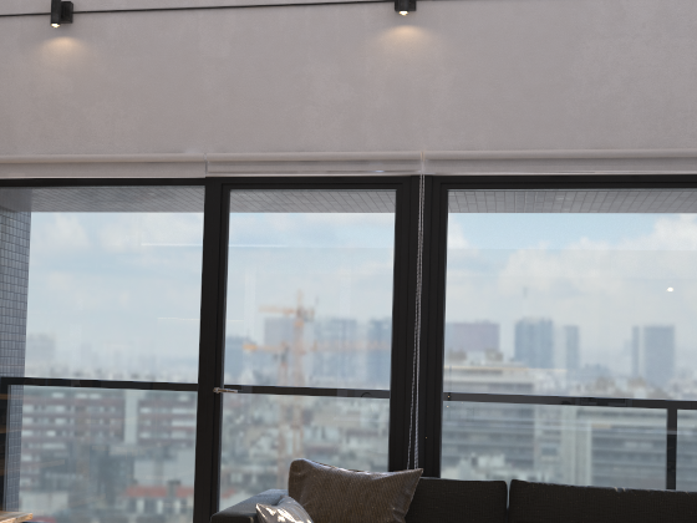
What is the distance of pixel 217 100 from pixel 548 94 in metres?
1.56

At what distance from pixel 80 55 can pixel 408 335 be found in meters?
2.16

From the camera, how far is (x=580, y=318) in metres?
5.12

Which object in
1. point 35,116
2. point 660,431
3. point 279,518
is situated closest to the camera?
point 279,518

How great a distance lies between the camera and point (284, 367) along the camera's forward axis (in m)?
5.29

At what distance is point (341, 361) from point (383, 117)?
3.83 ft

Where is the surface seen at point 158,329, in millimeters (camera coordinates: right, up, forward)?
(-935, -333, 5382)

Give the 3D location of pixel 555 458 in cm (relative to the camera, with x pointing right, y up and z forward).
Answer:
(94, -90, 506)

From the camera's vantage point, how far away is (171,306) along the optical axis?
5.39m

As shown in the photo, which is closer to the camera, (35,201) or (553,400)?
(553,400)

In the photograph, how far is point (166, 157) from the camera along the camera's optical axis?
17.5 feet

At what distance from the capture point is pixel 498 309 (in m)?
5.18

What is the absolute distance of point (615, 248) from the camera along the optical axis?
513cm

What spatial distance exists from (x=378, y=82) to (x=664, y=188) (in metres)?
1.39

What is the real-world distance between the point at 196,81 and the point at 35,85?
84 centimetres

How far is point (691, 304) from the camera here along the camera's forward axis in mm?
5058

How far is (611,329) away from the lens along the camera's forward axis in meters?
5.10

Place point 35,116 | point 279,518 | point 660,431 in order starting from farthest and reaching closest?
point 35,116, point 660,431, point 279,518

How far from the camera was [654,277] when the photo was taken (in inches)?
201

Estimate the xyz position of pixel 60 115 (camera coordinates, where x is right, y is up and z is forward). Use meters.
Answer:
(-1.44, 0.73, 5.50)

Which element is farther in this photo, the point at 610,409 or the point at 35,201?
the point at 35,201

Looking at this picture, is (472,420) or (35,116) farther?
(35,116)

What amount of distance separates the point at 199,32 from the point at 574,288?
2.18m
